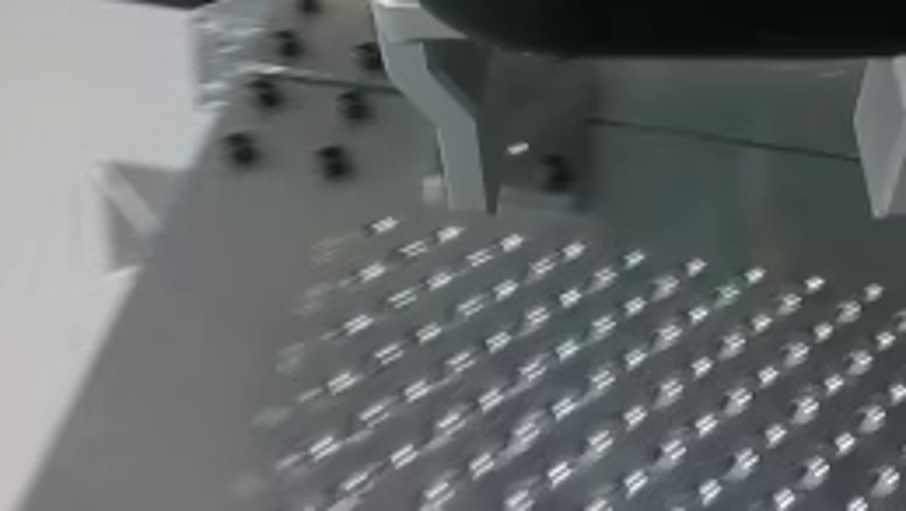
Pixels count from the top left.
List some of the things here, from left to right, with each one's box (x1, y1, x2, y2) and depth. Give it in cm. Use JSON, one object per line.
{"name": "black screw", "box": [224, 133, 259, 168], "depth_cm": 34.7}
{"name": "black screw", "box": [273, 32, 304, 60], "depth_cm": 39.3}
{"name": "black screw", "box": [318, 147, 350, 178], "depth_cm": 35.0}
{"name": "black screw", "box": [535, 154, 574, 192], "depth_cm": 35.6}

